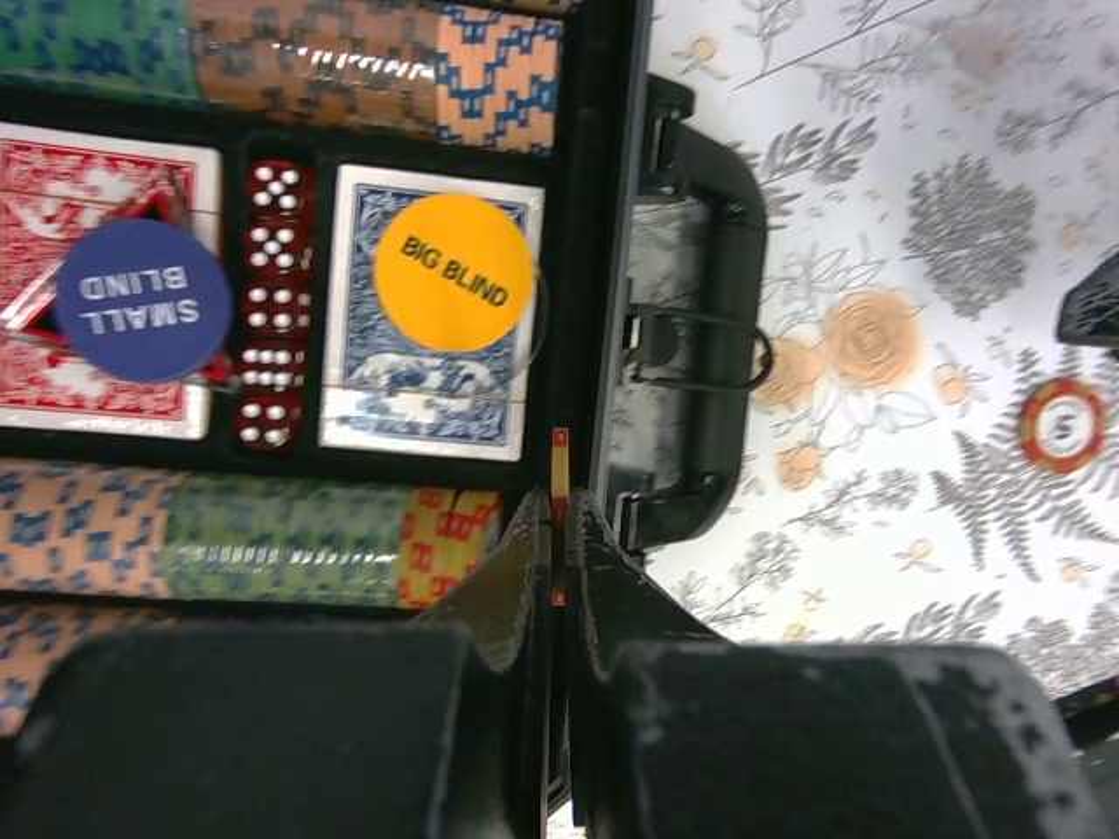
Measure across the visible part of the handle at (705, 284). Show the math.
True span ~ 13.4 cm
Opposite edges: (684, 539), (717, 144)
Span in the image = sqrt((717 - 684)**2 + (539 - 144)**2) = 396 px
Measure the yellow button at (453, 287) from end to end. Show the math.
True span ~ 4.7 cm
Opposite edges: (453, 194), (453, 352)
Span in the image = 352 - 194 = 158 px
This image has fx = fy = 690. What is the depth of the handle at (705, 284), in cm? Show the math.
Distance = focal length * true span / span in the image = 690 * 13.4 / 396 = 23.3 cm
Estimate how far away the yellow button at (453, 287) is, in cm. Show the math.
Distance = focal length * true span / span in the image = 690 * 4.7 / 158 = 20.5 cm
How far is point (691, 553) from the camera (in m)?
0.269
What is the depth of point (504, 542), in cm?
11.3
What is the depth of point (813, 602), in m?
0.279
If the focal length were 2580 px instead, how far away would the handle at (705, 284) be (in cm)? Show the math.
Distance = focal length * true span / span in the image = 2580 * 13.4 / 396 = 87.3 cm
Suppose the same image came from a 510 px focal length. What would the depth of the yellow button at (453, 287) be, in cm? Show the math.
Distance = focal length * true span / span in the image = 510 * 4.7 / 158 = 15.2 cm
